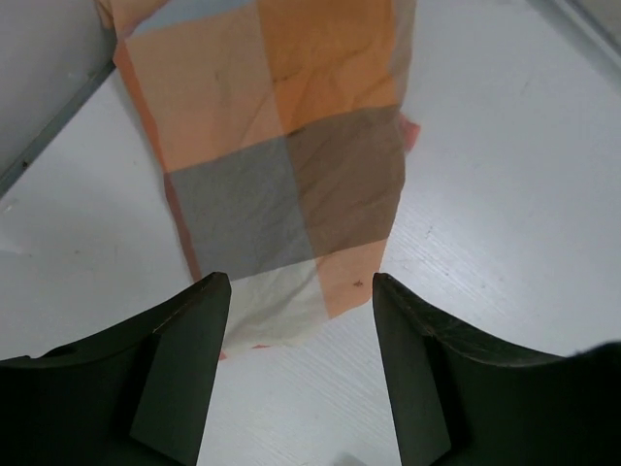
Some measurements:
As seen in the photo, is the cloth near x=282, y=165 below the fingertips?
no
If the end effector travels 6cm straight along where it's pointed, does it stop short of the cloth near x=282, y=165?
yes
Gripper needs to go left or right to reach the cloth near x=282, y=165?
left
